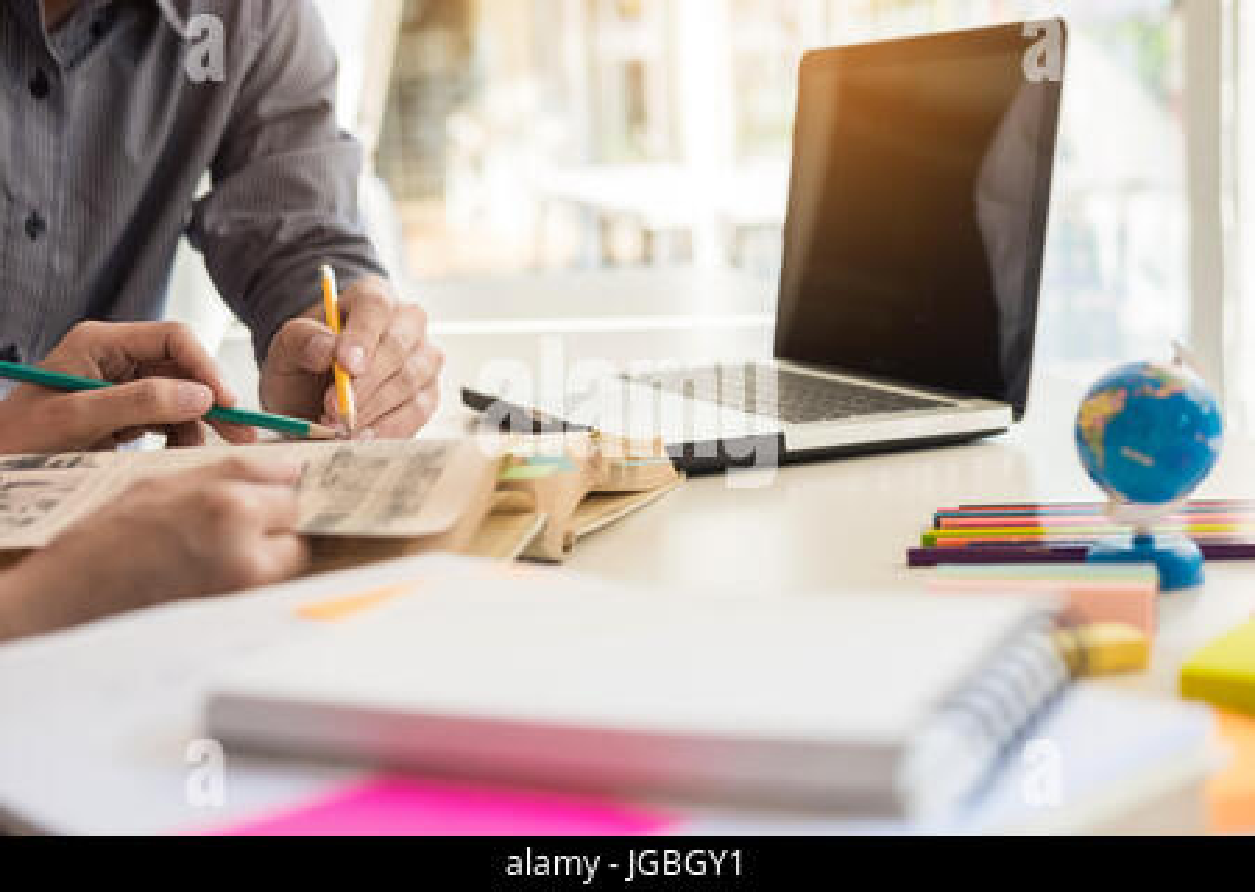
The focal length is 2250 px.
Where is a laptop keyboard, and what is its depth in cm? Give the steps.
Pixel: (785, 394)
Edges: (628, 377), (944, 405)
Size in the image = √((944 - 628)² + (405 - 377)²) = 317 px
Real size ≈ 15.6 cm
Distance from the camera = focal length × real size / size in the image = 2250 × 15.6 / 317 = 110.7 cm
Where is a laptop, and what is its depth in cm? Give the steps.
Pixel: (871, 268)
Edges: (687, 469), (1061, 23)
Size in the image = √((1061 - 687)² + (469 - 23)²) = 582 px
Real size ≈ 28.7 cm
Distance from the camera = focal length × real size / size in the image = 2250 × 28.7 / 582 = 111.0 cm
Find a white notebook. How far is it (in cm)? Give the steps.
Pixel: (659, 692)
Edges: (216, 684), (1052, 692)
Size in the image = √((1052 - 216)² + (692 - 684)²) = 836 px
Real size ≈ 22.9 cm
Distance from the camera = focal length × real size / size in the image = 2250 × 22.9 / 836 = 61.6 cm
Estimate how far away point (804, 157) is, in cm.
123.4
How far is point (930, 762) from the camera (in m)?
0.584
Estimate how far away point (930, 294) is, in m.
1.117
